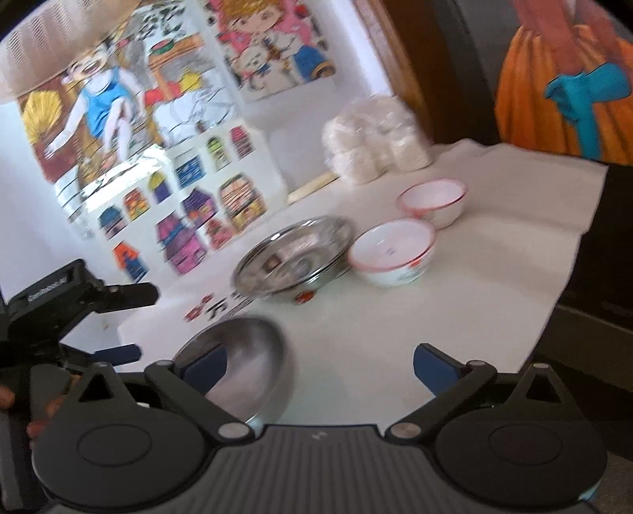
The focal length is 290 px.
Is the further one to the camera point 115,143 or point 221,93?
point 221,93

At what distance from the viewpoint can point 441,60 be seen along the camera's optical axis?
22.97 inches

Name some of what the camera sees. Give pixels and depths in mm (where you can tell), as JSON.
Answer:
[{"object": "shallow steel plate", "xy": [293, 257], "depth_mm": 398}, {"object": "deep steel bowl", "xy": [241, 356]}]

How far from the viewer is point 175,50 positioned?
0.38 m

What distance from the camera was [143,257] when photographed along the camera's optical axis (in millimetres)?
466

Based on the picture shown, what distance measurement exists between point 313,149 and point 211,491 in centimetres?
65.4

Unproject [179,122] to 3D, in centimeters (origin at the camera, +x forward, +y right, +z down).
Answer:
(43.9, -25.5, -27.6)

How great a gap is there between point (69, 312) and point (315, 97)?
62.9cm

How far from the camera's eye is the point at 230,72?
0.46m

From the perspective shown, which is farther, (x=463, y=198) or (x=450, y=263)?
(x=463, y=198)

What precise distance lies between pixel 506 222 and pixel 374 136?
31.7 centimetres

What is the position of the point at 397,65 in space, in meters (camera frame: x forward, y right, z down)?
(0.536, 0.181, -0.486)

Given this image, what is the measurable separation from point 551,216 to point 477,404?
31.7 centimetres

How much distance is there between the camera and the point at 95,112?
337mm

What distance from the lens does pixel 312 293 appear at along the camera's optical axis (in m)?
0.33

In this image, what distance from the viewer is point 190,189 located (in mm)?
486

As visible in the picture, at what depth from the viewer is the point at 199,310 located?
0.41 m

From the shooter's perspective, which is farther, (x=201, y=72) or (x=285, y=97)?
(x=285, y=97)
